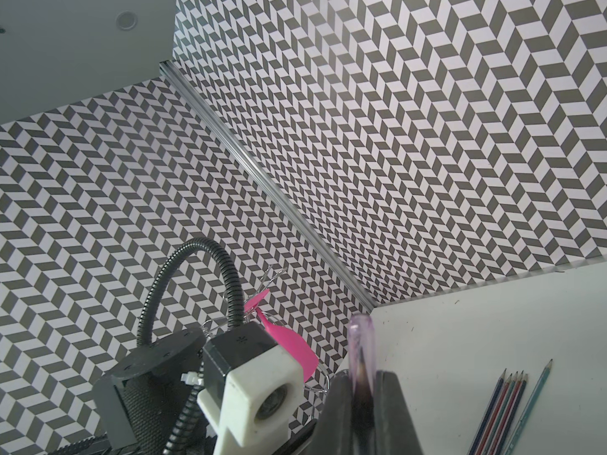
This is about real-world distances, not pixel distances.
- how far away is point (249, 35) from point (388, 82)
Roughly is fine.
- ~33 centimeters
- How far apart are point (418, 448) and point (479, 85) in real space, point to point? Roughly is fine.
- ~49 centimeters
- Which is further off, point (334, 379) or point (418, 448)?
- point (334, 379)
